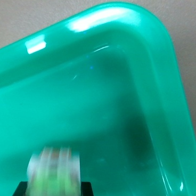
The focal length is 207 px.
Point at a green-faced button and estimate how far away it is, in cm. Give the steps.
Pixel: (54, 185)
Edge pixels: (26, 193), (80, 192)
Size in the image = √((80 − 26)² + (193 − 192)²) = 54 px
Real size ≈ 3.7 cm
Depth = focal length × real size ÷ size in the image = 207 × 3.7 ÷ 54 = 14.2 cm
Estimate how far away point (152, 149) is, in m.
0.17
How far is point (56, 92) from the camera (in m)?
0.17
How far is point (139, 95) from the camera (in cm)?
15.9
